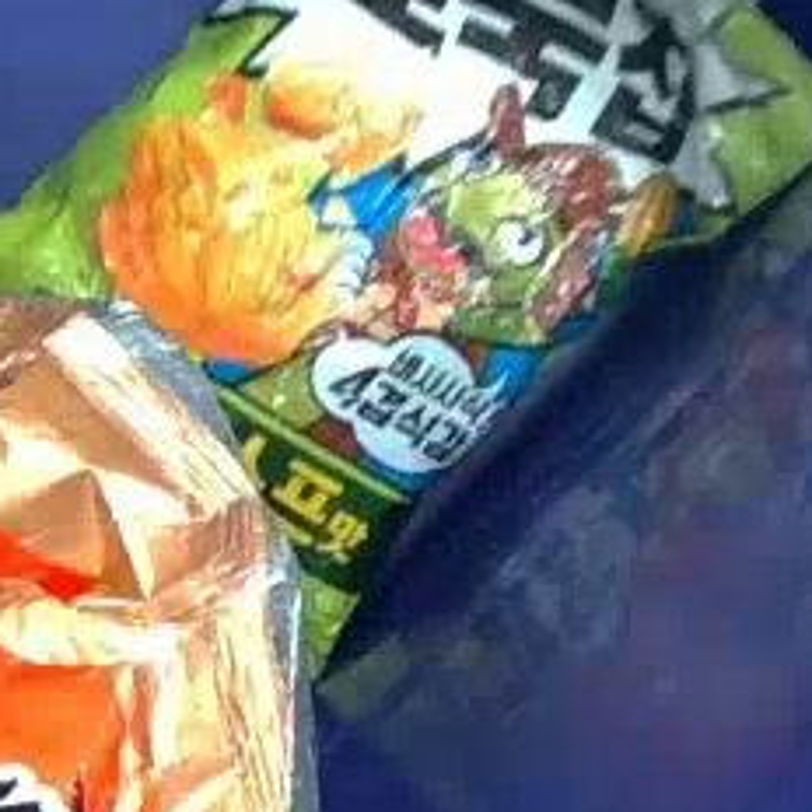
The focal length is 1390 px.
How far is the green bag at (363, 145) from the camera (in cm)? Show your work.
Physical size ≈ 12.8 cm
Opposite edges: (225, 2), (561, 349)
Size in the image = √((561 − 225)² + (349 − 2)²) = 483 px
Distance = focal length × physical size ÷ size in the image = 1390 × 12.8 ÷ 483 = 36.8 cm
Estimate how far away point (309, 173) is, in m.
0.355
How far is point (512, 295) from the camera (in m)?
0.357
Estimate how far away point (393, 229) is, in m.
0.354
